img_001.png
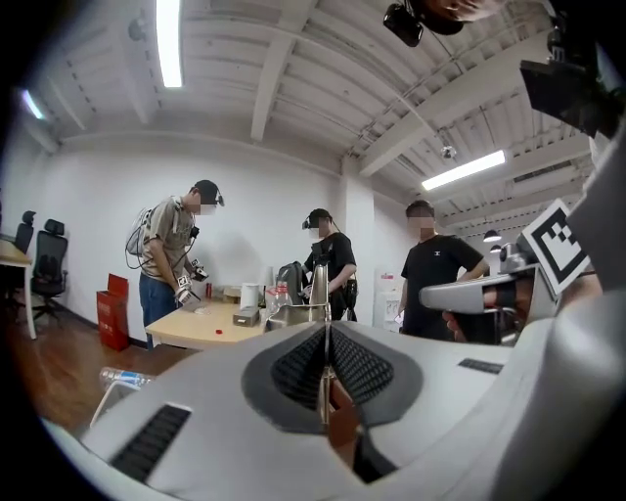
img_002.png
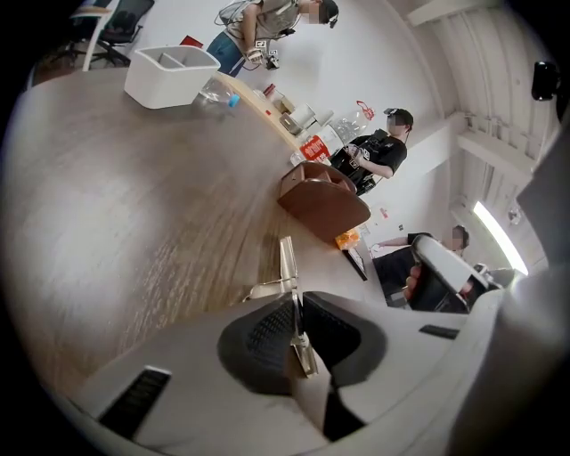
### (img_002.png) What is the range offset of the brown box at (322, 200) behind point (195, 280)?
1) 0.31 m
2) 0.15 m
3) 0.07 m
2

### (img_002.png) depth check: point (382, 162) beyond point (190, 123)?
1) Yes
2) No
1

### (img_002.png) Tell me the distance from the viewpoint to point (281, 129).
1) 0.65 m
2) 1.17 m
1

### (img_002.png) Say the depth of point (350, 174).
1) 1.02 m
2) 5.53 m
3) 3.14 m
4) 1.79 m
1

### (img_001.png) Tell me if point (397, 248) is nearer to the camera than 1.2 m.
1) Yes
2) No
2

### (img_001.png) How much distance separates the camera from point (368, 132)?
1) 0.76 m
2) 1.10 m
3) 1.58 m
3

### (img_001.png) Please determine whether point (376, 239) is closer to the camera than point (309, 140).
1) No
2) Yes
1

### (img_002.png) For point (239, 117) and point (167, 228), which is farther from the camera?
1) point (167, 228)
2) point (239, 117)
2

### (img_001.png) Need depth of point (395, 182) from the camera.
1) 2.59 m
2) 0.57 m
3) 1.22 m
1

